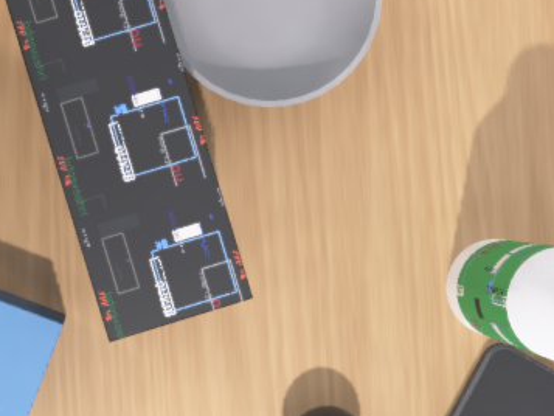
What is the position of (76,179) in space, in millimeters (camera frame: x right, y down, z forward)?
(-83, -12, 403)

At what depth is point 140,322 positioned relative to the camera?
0.408m

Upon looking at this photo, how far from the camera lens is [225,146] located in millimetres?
510

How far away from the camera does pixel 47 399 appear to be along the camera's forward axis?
1.625ft

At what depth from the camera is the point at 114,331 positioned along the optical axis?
0.406 metres

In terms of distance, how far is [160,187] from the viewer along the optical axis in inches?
16.10

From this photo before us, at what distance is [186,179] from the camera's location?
1.348ft

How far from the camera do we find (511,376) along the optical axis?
530mm

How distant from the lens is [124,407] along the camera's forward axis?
50.2 cm

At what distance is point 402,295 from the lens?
52.8 centimetres
